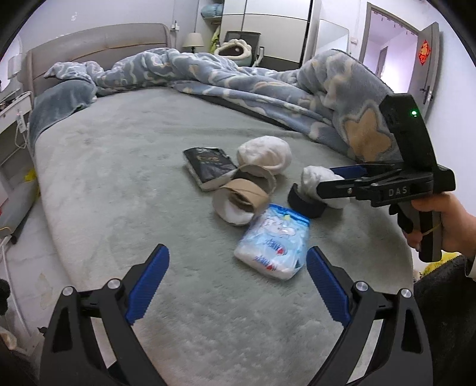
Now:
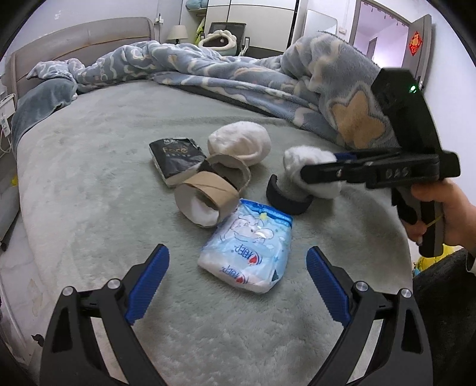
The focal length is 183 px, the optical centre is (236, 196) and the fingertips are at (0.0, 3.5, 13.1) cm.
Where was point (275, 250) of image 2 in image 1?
[297, 244]
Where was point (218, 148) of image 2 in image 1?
[247, 159]
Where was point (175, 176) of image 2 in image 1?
[210, 181]
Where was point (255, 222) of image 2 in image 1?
[280, 222]
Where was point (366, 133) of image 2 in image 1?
[375, 147]
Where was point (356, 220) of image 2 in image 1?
[362, 224]
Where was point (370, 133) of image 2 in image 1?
[378, 147]
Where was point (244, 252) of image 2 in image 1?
[273, 244]
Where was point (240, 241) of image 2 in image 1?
[270, 236]
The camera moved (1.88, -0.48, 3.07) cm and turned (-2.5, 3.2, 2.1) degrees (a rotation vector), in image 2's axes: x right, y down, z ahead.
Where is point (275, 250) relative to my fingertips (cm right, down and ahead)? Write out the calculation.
Same point in image 1: (297, 244)
Lens distortion: small
With the camera's turn undone = (297, 244) rotated by (2.5, -3.2, -2.1) degrees = (287, 233)
Parallax in y = 233 - 250 = -17 px
Pixels from centre = 233 - 196 = 37 px
Depth = (focal length · move down - pixels from centre · move ahead) / parallax = (183 · (-0.48) - 37 · 3.07) / (-17) = (-87.84 - 113.59) / (-17) = -201.43 / (-17) = 11.8 cm
Right of the camera ≈ 2.6 cm
Down from the camera ≈ 3.7 cm
From the fingertips = (right, down, depth) - fingertips = (2.6, 3.7, 11.8) - (0.0, 3.5, 13.1) = (2.6, 0.2, -1.3) cm
Between the fingers? maybe
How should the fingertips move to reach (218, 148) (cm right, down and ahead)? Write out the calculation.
Same point in image 1: (247, 159)
Lens distortion: too large to triangulate
Depth by eye ≈ 18.9 cm
Right of the camera ≈ -1.9 cm
Down from the camera ≈ -5.2 cm
From the fingertips = (right, down, depth) - fingertips = (-1.9, -5.2, 18.9) - (0.0, 3.5, 13.1) = (-1.9, -8.7, 5.8) cm
Between the fingers? no
